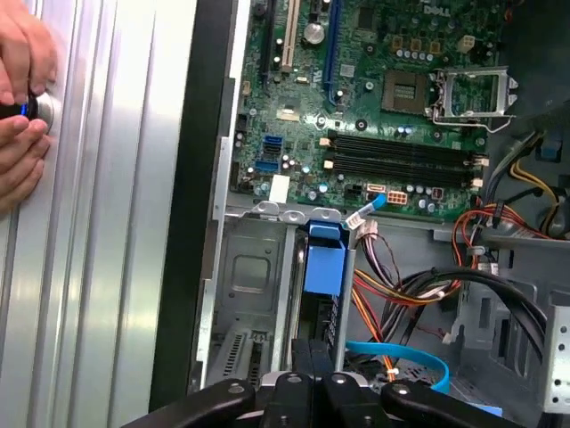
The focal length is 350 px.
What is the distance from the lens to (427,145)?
344 millimetres

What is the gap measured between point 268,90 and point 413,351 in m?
0.258

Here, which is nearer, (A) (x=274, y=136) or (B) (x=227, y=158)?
(B) (x=227, y=158)

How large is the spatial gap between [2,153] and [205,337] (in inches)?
10.75

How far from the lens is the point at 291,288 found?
0.208 meters

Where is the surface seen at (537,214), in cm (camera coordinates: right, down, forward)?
(25.9, -0.4, 35.8)

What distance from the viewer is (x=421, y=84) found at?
13.52 inches

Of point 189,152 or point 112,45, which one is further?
point 112,45

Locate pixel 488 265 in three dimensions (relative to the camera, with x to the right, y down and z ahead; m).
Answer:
(0.183, 0.042, 0.314)

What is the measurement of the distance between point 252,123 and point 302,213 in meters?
0.173

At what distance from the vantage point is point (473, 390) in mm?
314

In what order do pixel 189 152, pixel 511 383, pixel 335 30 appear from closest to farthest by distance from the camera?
pixel 189 152 < pixel 511 383 < pixel 335 30

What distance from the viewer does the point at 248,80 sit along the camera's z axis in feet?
1.117

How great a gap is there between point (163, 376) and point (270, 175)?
20.6 centimetres

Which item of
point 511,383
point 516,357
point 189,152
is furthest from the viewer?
point 516,357

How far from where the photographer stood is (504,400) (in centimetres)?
28.1

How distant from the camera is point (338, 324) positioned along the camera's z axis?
21.1cm

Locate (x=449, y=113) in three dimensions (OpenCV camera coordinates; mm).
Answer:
(158, -101, 336)

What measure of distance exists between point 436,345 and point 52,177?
0.428 meters

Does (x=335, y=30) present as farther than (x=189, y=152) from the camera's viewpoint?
Yes

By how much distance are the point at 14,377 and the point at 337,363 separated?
13.56 inches

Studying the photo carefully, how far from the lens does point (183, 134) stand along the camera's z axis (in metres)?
0.183

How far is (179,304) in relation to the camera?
0.182m
